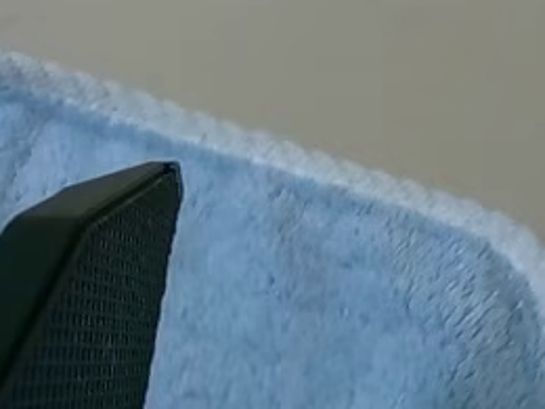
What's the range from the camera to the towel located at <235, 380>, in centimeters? 15.4 cm
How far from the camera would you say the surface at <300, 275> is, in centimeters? 16.6 cm
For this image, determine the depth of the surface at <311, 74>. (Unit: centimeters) 19.7 cm
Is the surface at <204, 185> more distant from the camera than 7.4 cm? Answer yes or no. Yes
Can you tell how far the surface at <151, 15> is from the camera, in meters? 0.210 m
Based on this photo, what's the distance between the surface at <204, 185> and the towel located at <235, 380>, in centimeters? 4.3 cm
